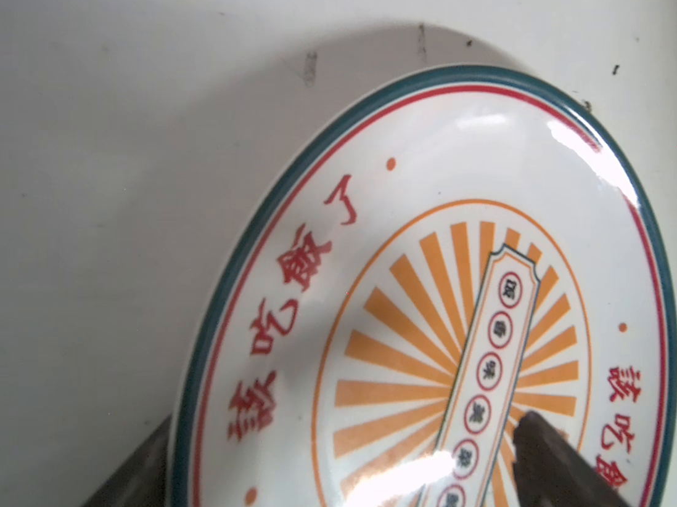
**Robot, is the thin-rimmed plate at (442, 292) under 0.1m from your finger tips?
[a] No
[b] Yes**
b

